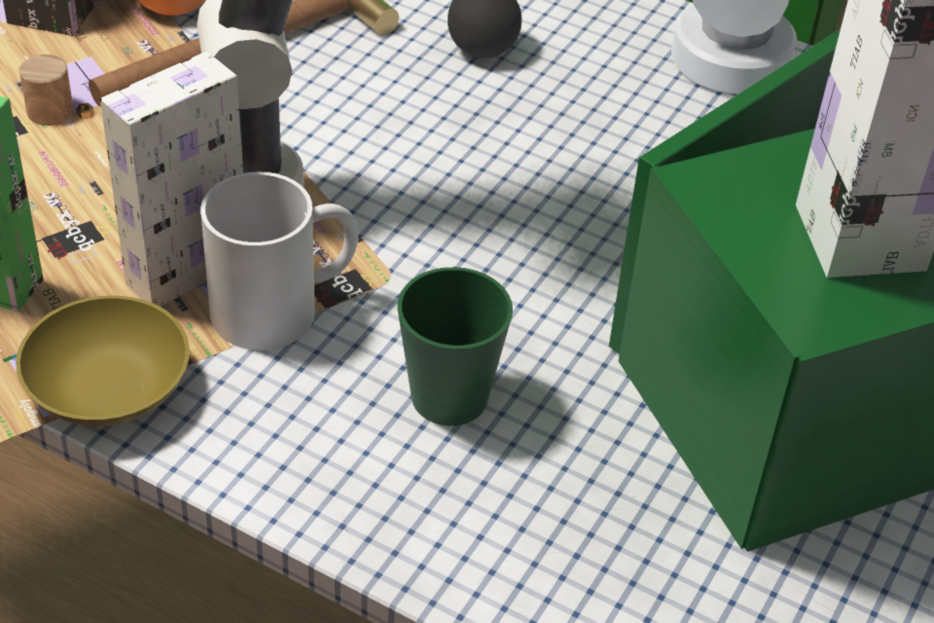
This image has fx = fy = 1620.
Prompt: The spot at pixel <553, 552> is how far from the camera? (in metres) Roughly is fine. Use a full sentence.
Response: From the viewpoint of this photo, the spot at pixel <553, 552> is 1.08 m away.

Prompt: What distance separates the cylinder at <46, 90> from the camera? (in metres) Roughly is fine. Use a full sentence.
Response: The distance from the camera to the cylinder at <46, 90> is 1.33 m.

Prompt: The nut at <85, 110> and the mug at <270, 274>: which is further from the camera? Use a full sentence.
Response: Comparing the nut at <85, 110> with the mug at <270, 274>, the object at greater depth is the nut.

Prompt: Please tell me the depth of the spot at pixel <150, 312> as seen from the camera. (in metres) Roughly is fine. Use a full sentence.
Response: Along the camera's viewing axis, the spot at pixel <150, 312> is 1.17 m out.

Prompt: Hey, which is nearer the camera, the spot at pixel <244, 253> or the spot at pixel <313, 17>? Use a full sentence.
Response: Between the spot at pixel <244, 253> and the spot at pixel <313, 17>, the lens is nearest to the spot at pixel <244, 253>.

Prompt: How far is the cup at <452, 320> from me, looking through this camera? (in metres) Roughly is fine. Use a full sentence.
Response: The range from the camera to the cup at <452, 320> is 1.16 m.

Prompt: Let me know the depth of the spot at pixel <190, 396>. (in metres) Roughly is fine. Use a full sentence.
Response: The depth of the spot at pixel <190, 396> is 1.16 m.

Prompt: Estimate depth: the spot at pixel <348, 250>. (in metres) Roughly is fine. Use a full sentence.
Response: The spot at pixel <348, 250> sits 1.20 m from the camera.

